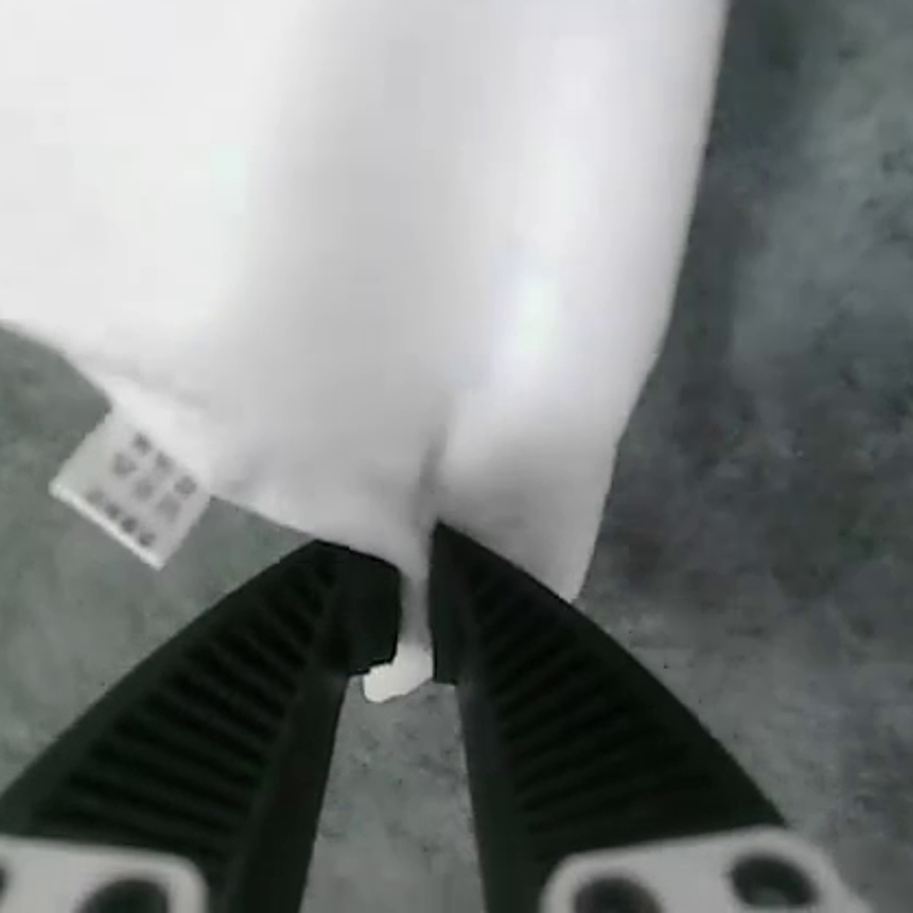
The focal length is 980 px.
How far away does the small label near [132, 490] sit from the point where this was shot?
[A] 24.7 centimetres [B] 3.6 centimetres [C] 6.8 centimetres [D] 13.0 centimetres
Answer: D
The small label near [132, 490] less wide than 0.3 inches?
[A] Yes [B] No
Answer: B
